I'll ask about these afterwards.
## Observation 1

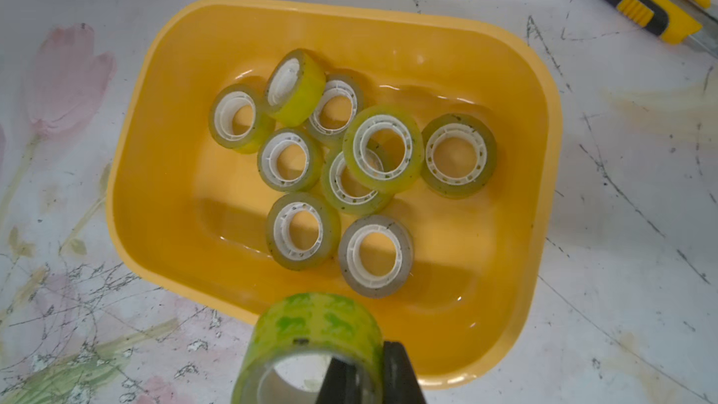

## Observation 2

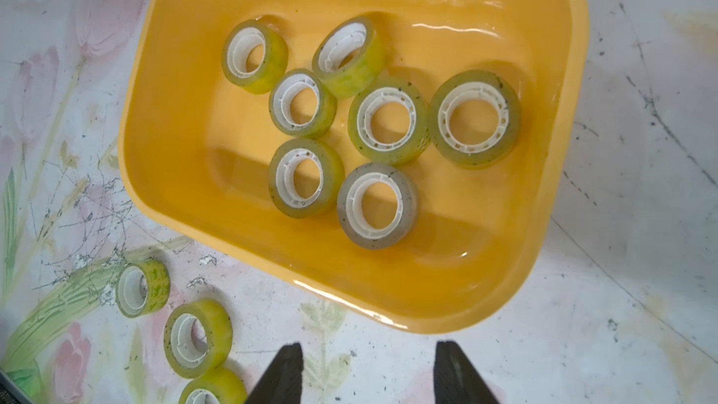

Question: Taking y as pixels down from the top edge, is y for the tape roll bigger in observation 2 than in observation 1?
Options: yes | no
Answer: yes

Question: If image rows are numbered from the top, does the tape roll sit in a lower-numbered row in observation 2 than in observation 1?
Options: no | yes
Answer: no

